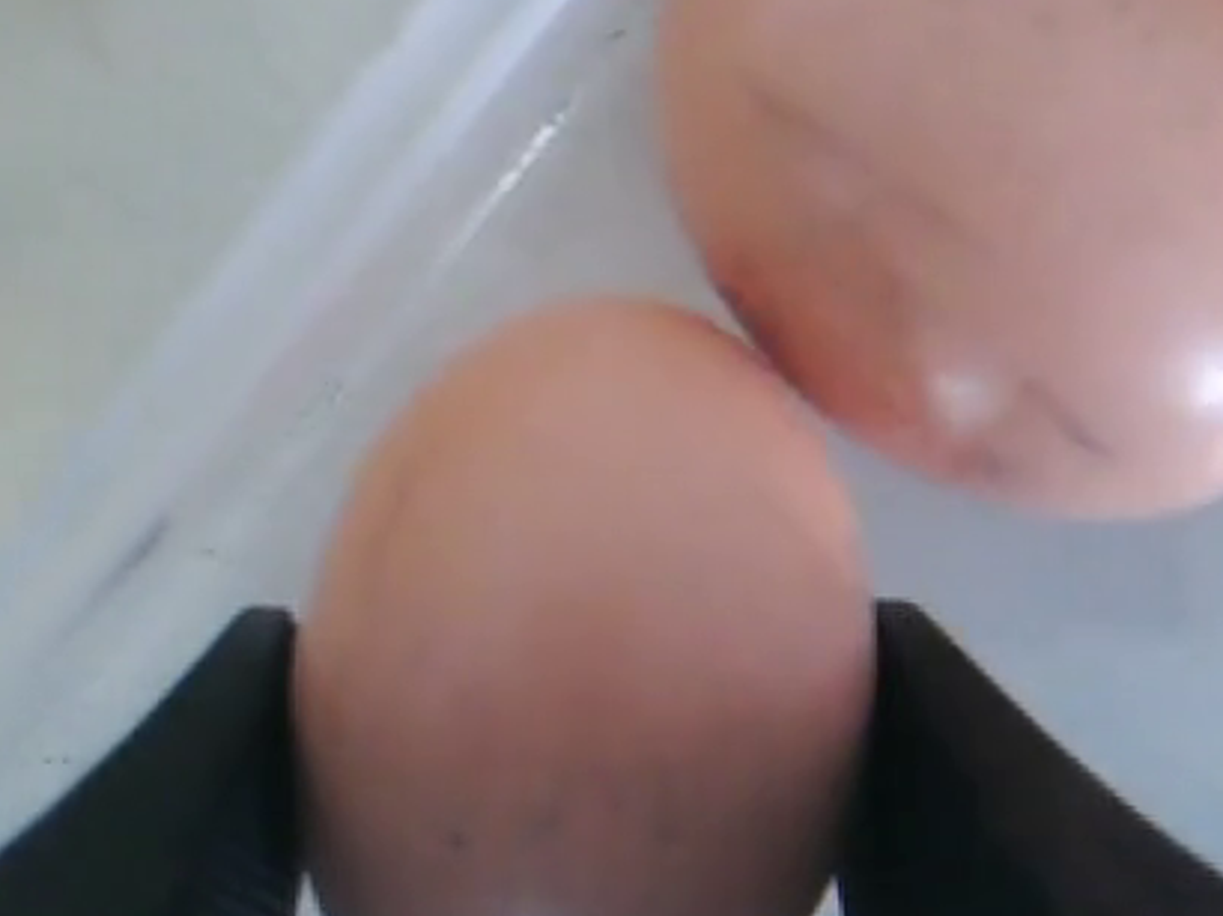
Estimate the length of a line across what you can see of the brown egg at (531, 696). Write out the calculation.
Physical span ≈ 4.0 cm
Edge pixels: (296, 696), (869, 696)
Span in pixels = 869 − 296 = 573 px
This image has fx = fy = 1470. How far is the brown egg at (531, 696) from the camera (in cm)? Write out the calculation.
Distance from the camera = focal length × physical span / span in pixels = 1470 × 4.0 / 573 = 10.3 cm
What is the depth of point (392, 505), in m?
0.104
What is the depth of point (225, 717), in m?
0.096
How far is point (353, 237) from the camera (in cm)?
14.2
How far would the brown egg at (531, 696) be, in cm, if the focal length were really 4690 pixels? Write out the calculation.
Distance from the camera = focal length × physical span / span in pixels = 4690 × 4.0 / 573 = 32.7 cm
